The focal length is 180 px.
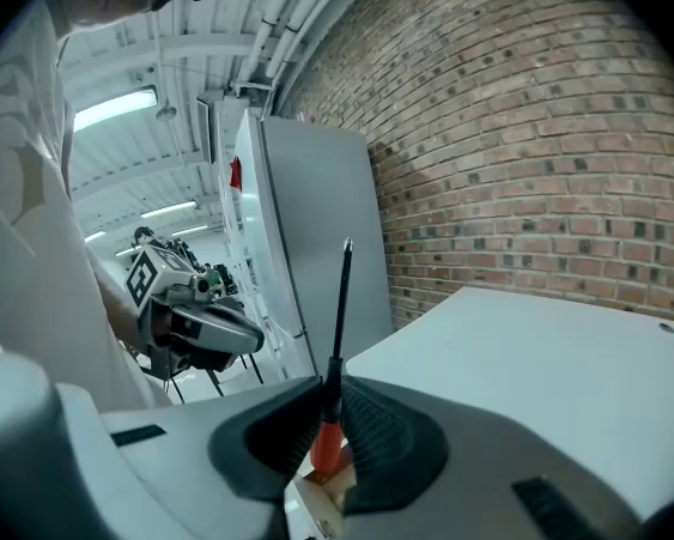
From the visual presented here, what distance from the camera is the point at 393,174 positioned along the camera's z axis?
83.5 cm

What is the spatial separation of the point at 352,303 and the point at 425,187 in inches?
23.92

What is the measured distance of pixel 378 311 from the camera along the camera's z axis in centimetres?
91.3

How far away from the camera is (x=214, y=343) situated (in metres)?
0.152

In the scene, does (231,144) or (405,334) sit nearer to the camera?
(405,334)

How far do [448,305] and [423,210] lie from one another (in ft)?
1.452

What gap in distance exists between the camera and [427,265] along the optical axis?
79.9 centimetres

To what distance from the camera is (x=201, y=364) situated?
0.164 m

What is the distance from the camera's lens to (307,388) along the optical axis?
0.085m

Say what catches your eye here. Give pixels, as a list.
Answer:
- screwdriver (340, 317)

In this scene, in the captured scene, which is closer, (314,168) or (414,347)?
(414,347)

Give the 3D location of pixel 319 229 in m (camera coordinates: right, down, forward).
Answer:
(-0.069, -0.159, 0.698)

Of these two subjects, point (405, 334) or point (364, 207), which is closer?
point (405, 334)

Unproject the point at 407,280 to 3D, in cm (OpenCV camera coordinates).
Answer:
(36.8, 5.3, 91.1)

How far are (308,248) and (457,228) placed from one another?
0.595m

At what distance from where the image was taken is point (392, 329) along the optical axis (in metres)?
0.990

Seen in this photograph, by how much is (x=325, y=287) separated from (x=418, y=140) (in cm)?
76.0

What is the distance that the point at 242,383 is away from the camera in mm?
1315
